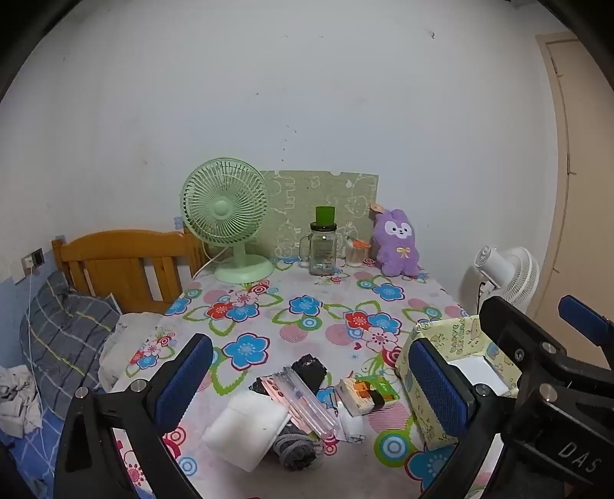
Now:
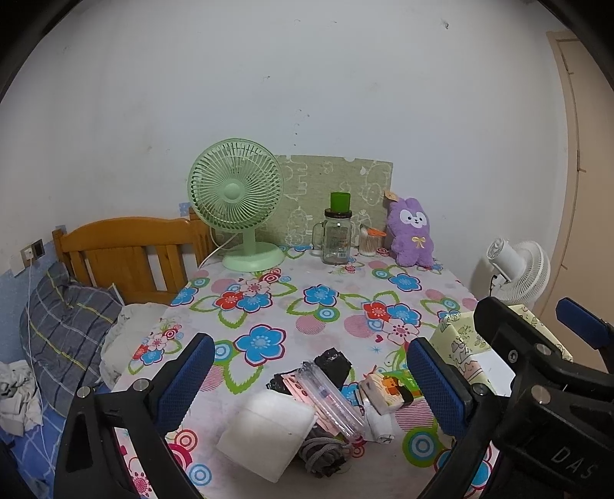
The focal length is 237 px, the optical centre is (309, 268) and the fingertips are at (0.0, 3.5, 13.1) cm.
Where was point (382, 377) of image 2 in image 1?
[354, 381]
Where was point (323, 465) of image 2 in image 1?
[294, 458]
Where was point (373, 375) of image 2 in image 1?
[347, 379]
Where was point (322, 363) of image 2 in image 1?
[299, 368]
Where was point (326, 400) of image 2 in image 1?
[300, 401]
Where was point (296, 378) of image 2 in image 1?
[274, 380]
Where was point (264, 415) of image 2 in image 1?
[243, 413]
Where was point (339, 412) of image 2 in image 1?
[311, 412]
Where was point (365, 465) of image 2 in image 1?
[337, 463]
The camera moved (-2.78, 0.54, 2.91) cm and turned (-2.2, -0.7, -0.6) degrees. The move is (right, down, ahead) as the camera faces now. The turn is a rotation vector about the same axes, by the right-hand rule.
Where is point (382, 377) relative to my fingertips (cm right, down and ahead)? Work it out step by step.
Match in image 1: (354, 381)
Lens distortion: too large to triangulate
Estimated depth ~ 25.9 cm
Right of the camera ~ 8.8 cm
Down from the camera ~ 13.3 cm
From the fingertips = (right, down, depth) - fingertips = (8.8, 13.3, 25.9) - (0.0, 3.5, 13.1) = (8.8, 9.8, 12.8) cm
If I closed now, would that point be between the fingertips? no
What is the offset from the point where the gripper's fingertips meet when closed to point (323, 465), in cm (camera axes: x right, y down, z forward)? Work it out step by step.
Match in image 1: (294, 458)
Lens distortion: too large to triangulate
Estimated depth ~ 16.3 cm
Right of the camera ~ 1.3 cm
Down from the camera ~ 18.2 cm
From the fingertips = (right, down, depth) - fingertips = (1.3, 18.2, 16.3) - (0.0, 3.5, 13.1) = (1.3, 14.7, 3.2) cm
If I closed now, would that point be between the fingertips? no
